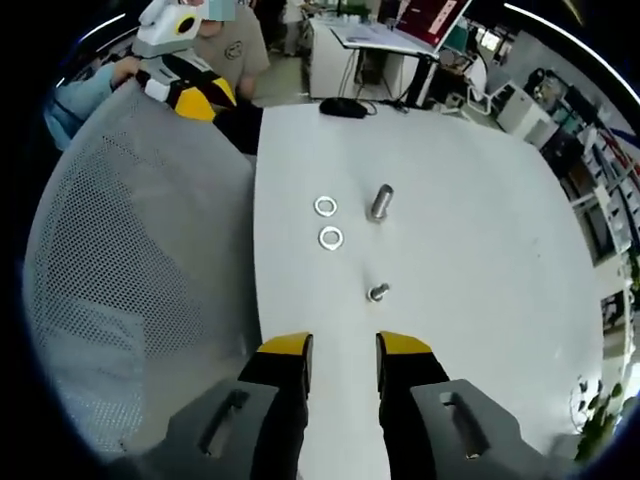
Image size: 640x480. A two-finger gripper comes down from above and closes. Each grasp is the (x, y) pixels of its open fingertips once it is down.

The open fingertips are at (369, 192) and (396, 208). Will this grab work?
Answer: Yes

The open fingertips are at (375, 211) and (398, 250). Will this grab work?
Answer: No

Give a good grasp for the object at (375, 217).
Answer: [[372, 194], [392, 209]]

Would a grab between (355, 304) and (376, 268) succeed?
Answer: No

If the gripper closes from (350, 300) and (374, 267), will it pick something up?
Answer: No

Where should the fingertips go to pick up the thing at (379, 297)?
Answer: [[366, 294], [388, 292]]

